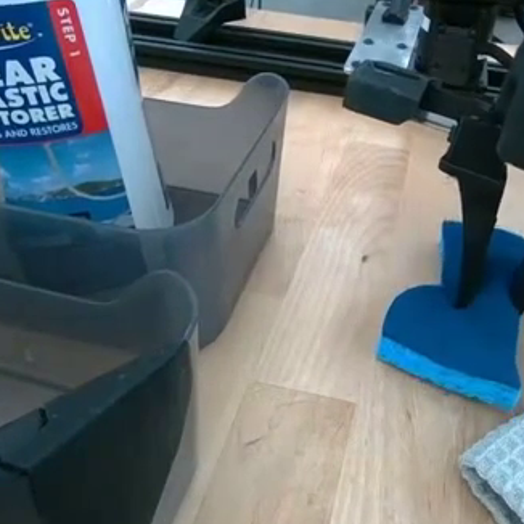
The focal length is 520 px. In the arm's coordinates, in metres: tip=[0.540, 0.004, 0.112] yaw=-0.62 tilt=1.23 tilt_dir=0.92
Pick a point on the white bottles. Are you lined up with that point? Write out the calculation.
White bottles: pixel (16, 82)
Going straight down, the gripper lands: below the image
Gap right in the image ~ -0.113 m
Gap up in the image ~ 0.100 m
Image right, in the arm's axes = (cos(yaw), sin(yaw)) = (cos(-0.62), sin(-0.62)) = (0.814, -0.581)
Image up, in the arm's axes = (-sin(yaw), cos(yaw)) = (0.581, 0.814)
Move = gap right * image right + gap up * image up = -0.113 * (0.814, -0.581) + 0.100 * (0.581, 0.814) = (-0.034, 0.147) m
New position = tip + move = (0.540, 0.004) + (-0.034, 0.147) = (0.506, 0.151) m
Distance to move = sqrt((-0.034)**2 + 0.147**2) = 0.151 m
Lined up (within 0.02 m)? 0.151 >= 0.02, so no
